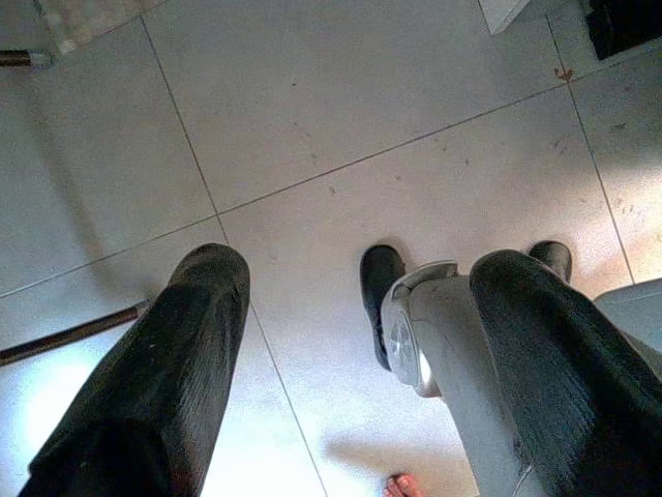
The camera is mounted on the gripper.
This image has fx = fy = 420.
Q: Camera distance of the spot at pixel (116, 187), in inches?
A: 25 in.
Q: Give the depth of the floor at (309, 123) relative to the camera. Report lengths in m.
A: 0.62 m.
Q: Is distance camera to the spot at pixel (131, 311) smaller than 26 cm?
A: No.
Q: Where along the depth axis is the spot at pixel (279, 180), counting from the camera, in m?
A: 0.63 m.
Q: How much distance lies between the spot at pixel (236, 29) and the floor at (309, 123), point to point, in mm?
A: 173 mm.
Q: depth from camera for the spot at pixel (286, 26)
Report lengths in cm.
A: 61 cm.
